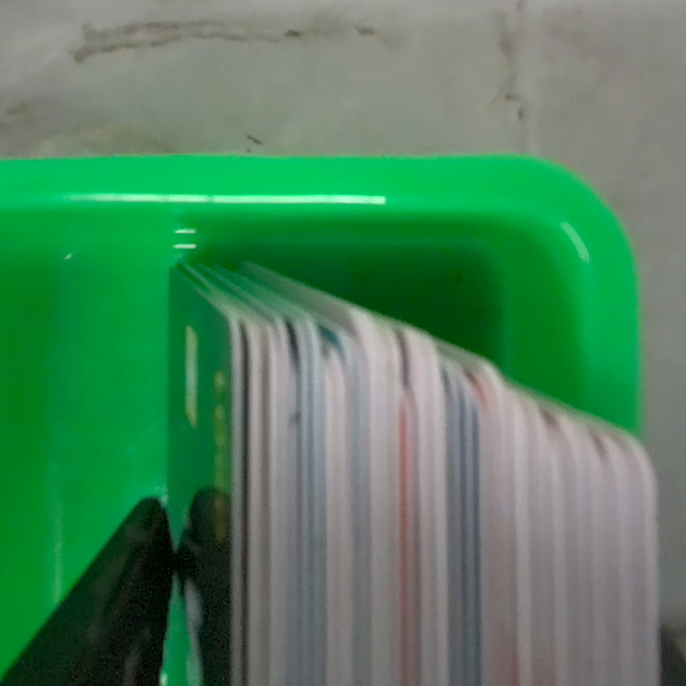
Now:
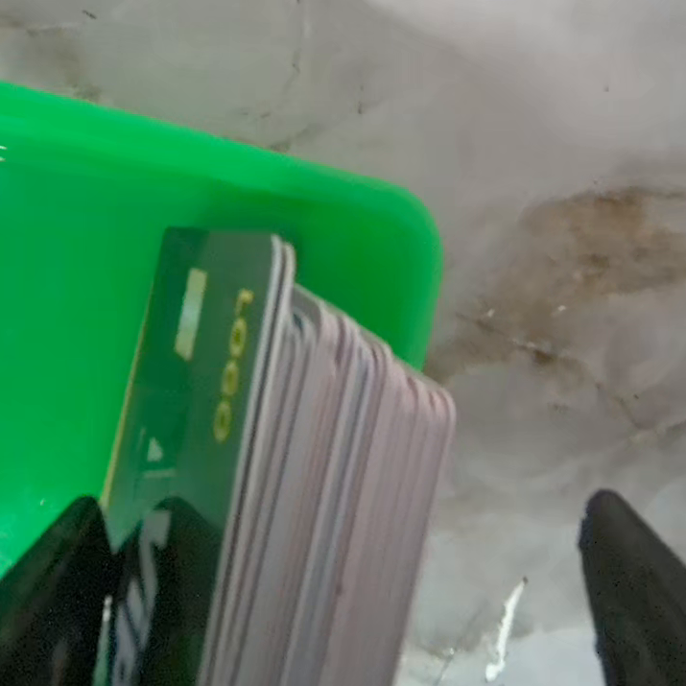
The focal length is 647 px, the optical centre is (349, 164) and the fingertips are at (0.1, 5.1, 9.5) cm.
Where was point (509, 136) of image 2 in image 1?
out of view
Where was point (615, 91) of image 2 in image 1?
out of view
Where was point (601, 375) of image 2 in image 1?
out of view
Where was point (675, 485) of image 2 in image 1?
out of view
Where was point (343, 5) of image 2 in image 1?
[583, 121]
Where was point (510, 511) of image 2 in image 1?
out of view
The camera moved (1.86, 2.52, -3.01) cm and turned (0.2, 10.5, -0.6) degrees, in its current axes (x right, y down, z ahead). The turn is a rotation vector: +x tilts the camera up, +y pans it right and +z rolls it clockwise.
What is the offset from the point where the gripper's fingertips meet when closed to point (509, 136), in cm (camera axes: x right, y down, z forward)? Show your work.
In image 1: out of view, so can't triangulate
Estimated depth ~ 13.3 cm
Right of the camera = (x - centre x) * depth / focal length = (509 - 349) * 13.3 / 647 = 3.3 cm
Down from the camera = (y - centre y) * depth / focal length = (136 - 164) * 13.3 / 647 = -0.6 cm
Offset = (right, down, depth) - fingertips = (3.3, -0.6, 13.3) - (0.1, 5.1, 9.5) = (3.2, -5.7, 3.8) cm
Is that point where the fingertips would close? no
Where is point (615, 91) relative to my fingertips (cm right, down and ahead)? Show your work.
In image 1: out of view, so can't triangulate
Estimated depth ~ 13.3 cm
Right of the camera = (x - centre x) * depth / focal length = (615 - 349) * 13.3 / 647 = 5.5 cm
Down from the camera = (y - centre y) * depth / focal length = (91 - 164) * 13.3 / 647 = -1.5 cm
Offset = (right, down, depth) - fingertips = (5.5, -1.5, 13.3) - (0.1, 5.1, 9.5) = (5.4, -6.6, 3.8) cm
Is that point where the fingertips would close? no
